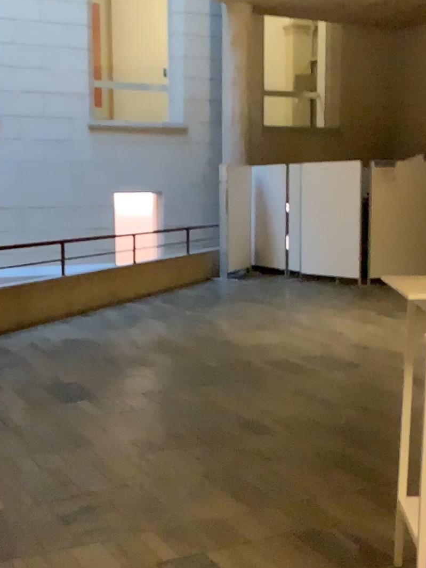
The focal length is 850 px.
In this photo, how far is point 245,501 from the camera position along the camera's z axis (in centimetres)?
407

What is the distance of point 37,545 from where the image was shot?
3.58 metres

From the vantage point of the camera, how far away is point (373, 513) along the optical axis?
392cm

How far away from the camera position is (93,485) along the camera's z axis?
429 cm

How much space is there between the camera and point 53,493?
13.7ft
